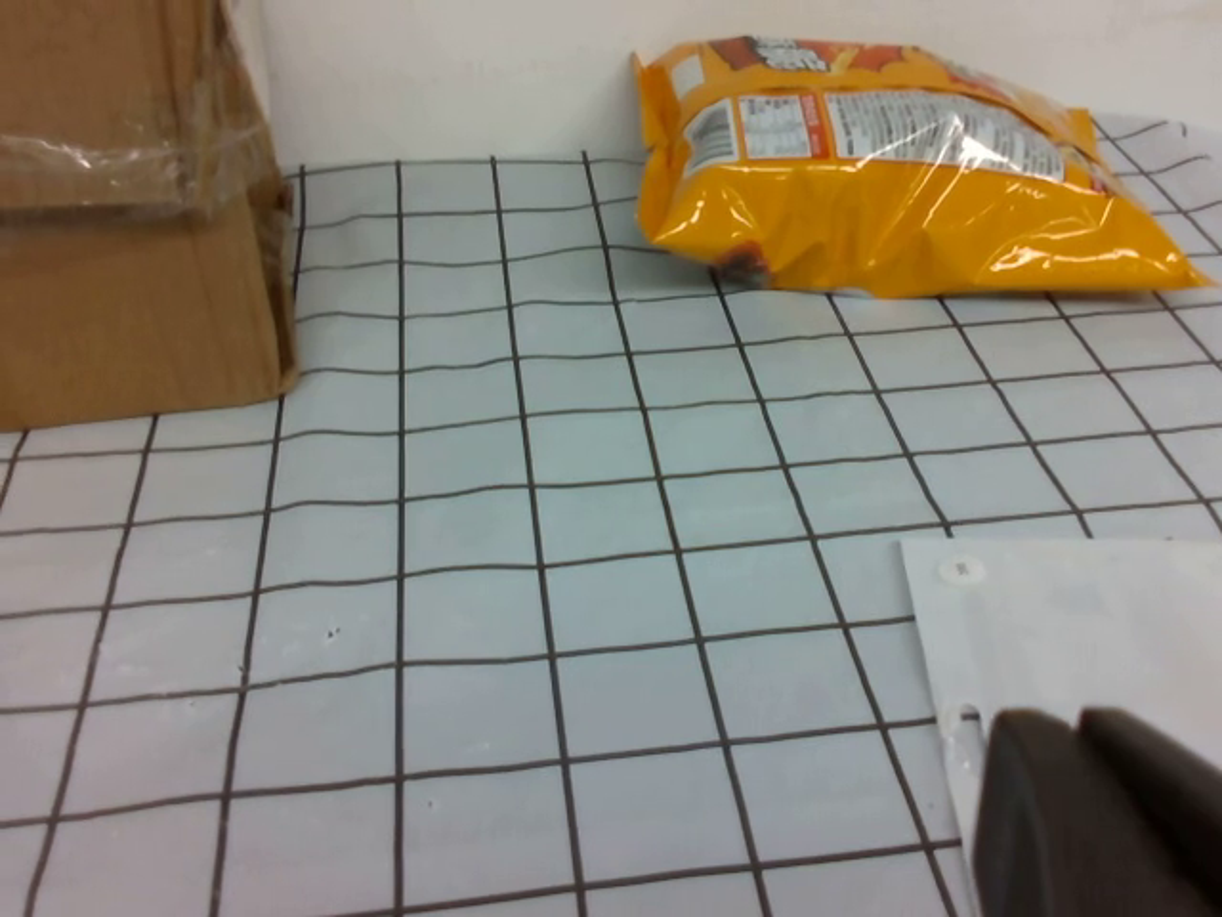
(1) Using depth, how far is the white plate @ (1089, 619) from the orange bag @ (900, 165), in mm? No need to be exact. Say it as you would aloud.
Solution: Two hundred sixteen millimetres
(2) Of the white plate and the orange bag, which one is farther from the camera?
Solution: The orange bag
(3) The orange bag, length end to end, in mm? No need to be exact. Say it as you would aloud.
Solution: Two hundred twenty-one millimetres
